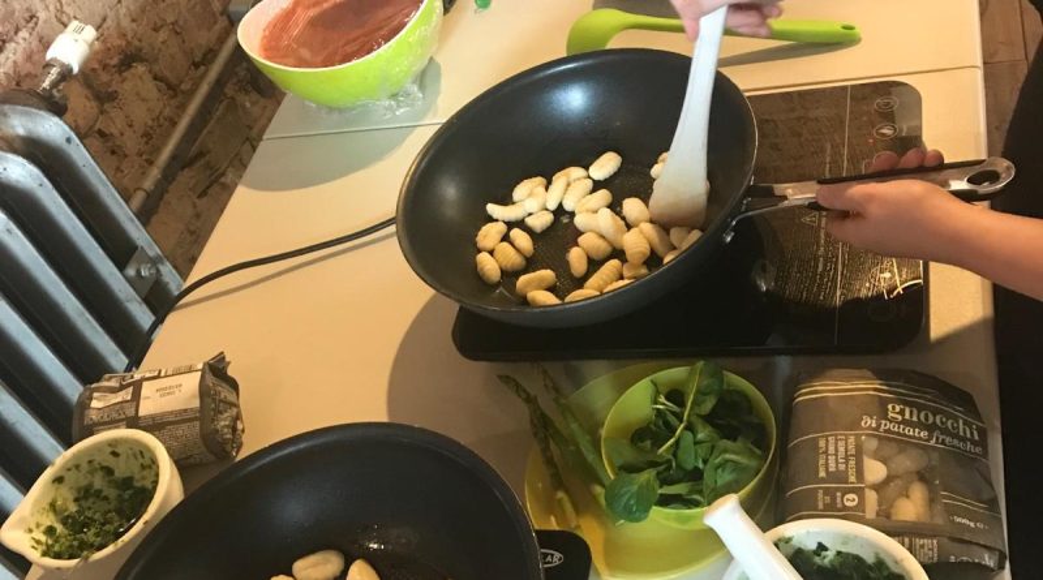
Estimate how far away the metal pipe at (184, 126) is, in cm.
140.0
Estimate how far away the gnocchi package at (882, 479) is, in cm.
57.9
